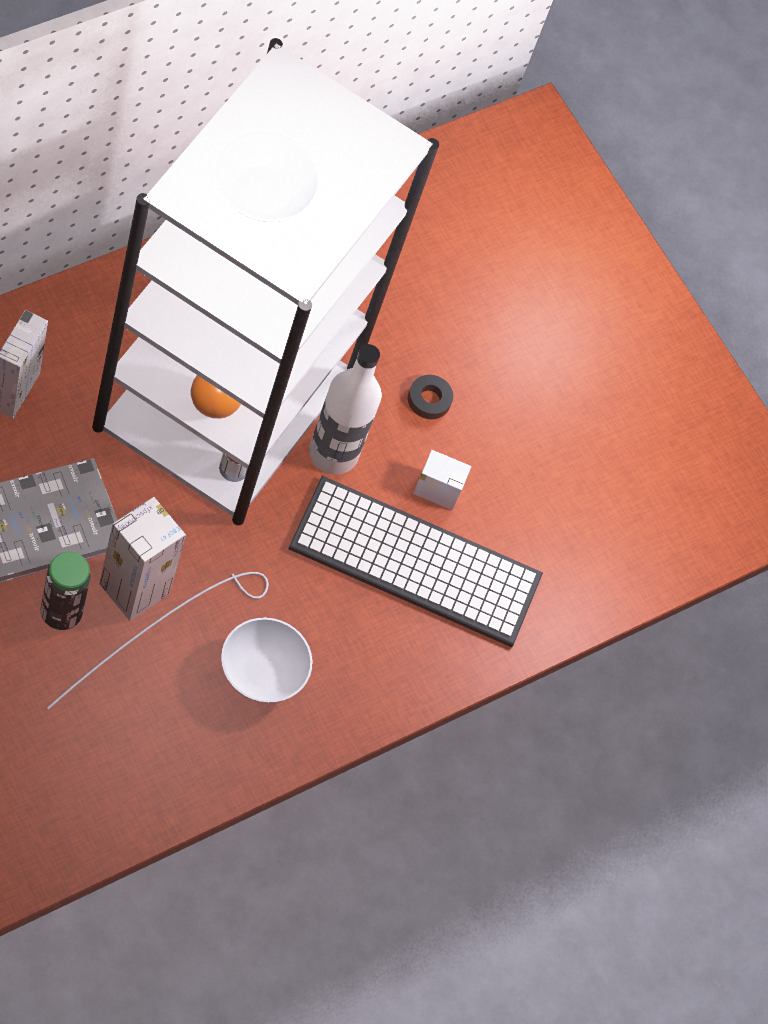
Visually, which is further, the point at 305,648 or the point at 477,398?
the point at 477,398

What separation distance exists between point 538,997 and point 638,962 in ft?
0.599

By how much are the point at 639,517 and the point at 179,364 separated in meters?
0.747

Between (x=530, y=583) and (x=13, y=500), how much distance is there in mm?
766

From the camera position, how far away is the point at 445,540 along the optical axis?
4166mm

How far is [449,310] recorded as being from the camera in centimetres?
436.4

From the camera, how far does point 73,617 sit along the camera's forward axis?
397.4 cm

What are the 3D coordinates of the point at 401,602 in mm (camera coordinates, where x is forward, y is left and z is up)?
(4127, -26, -132)

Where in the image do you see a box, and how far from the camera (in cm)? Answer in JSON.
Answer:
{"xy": [141, 558], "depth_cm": 386.0}

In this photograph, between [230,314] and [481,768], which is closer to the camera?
[230,314]

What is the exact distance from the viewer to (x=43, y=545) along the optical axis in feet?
13.258

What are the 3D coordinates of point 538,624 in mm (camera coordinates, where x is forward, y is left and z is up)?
(4152, -227, -166)

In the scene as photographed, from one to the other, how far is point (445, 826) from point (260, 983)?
0.415 meters

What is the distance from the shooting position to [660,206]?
17.336ft

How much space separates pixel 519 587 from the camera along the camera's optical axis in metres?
4.154

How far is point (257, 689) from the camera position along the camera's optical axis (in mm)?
4020

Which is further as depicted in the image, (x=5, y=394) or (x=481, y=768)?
(x=481, y=768)

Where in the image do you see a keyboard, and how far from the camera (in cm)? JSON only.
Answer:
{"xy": [416, 561], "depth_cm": 414.6}

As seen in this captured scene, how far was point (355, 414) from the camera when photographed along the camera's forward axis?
4.035 metres
